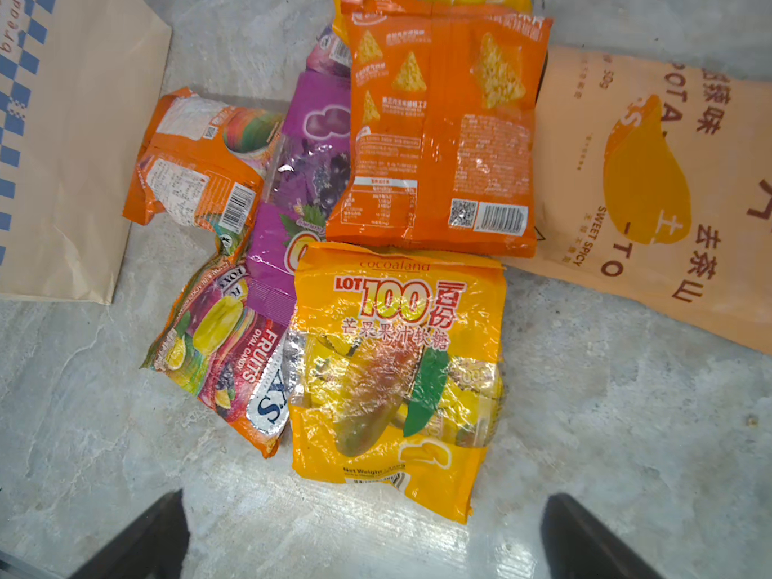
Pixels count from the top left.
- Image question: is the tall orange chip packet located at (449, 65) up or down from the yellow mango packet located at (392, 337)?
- Up
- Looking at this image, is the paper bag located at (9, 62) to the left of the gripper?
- Yes
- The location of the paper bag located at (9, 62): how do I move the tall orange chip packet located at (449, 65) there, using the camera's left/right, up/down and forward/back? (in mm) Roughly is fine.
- 297 millimeters to the left / 28 millimeters up / 44 millimeters forward
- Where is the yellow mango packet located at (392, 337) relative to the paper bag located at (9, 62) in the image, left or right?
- Right
